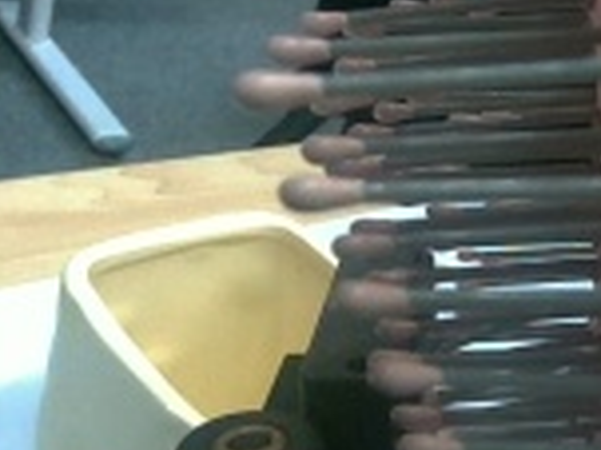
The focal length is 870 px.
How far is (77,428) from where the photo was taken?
242mm

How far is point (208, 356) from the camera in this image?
29.9cm

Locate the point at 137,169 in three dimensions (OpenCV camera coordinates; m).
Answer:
(-0.090, -0.031, 0.527)

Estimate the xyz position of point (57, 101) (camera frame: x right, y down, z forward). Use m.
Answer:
(-0.433, -0.224, 1.712)

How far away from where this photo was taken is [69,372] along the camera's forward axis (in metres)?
0.240

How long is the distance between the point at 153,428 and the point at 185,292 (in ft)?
0.245

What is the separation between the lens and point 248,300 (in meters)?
0.295

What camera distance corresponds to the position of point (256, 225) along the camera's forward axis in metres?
0.280

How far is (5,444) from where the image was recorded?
32.4 centimetres

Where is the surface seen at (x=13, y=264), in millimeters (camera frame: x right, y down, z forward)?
(-128, 19, 427)

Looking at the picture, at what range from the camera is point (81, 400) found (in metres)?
0.238

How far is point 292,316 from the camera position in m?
0.293

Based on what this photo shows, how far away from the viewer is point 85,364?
23.2 centimetres
